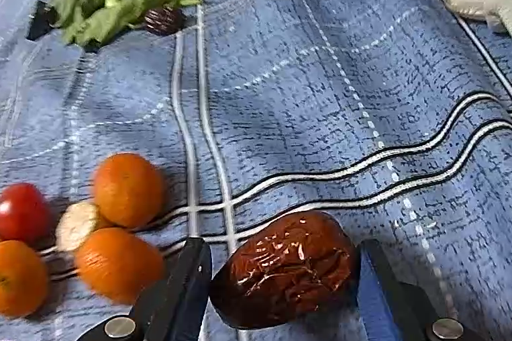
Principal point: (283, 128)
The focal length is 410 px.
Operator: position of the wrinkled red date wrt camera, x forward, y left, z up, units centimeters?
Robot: [10.8, -0.3, -4.1]
